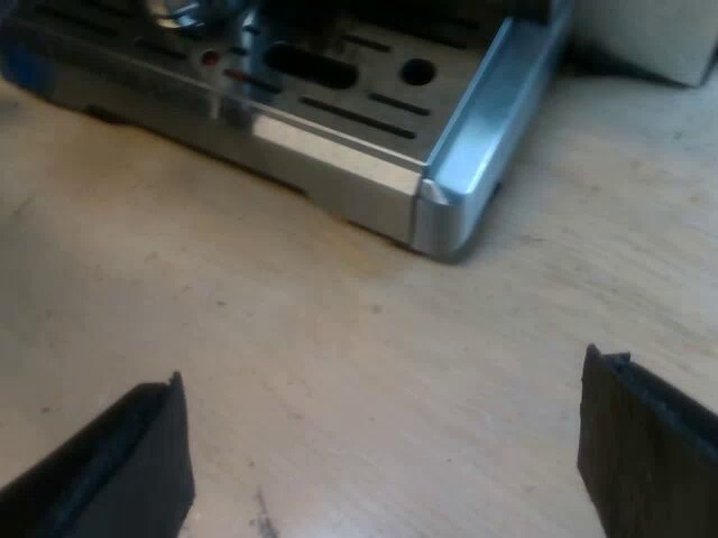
the point at (300, 420) distance from viewpoint ... 0.341 meters
closer: the point at (297, 331) or the point at (37, 111) ... the point at (297, 331)
estimated 3D distance, the point at (300, 420) to the point at (150, 351) ... 0.092 meters
the point at (152, 147) camera range ... 0.432 meters
direct distance the point at (297, 331)–the point at (152, 147) ... 0.163 meters
